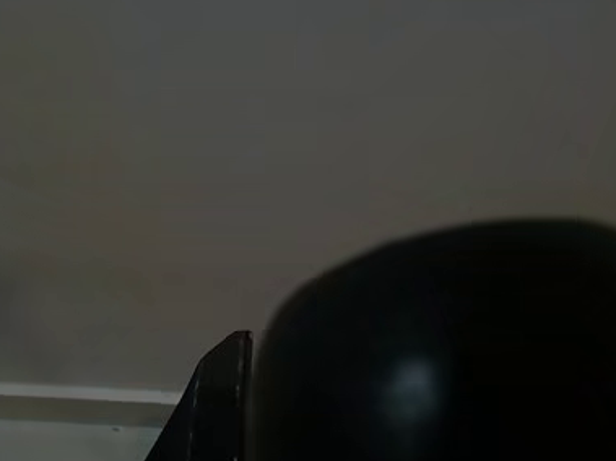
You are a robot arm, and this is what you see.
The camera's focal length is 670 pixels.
Operator: Need depth of the point at (153, 20) from the camera.
A: 25 cm
B: 38 cm
Robot: B: 38 cm
Operator: Tell me how far into the scene the point at (182, 408) sits, measured from the camera.
A: 5 cm
B: 8 cm
Robot: B: 8 cm
Operator: Which one is less deep in the scene, the point at (249, 385) or the point at (215, 90)?
A: the point at (215, 90)
B: the point at (249, 385)
Robot: B: the point at (249, 385)
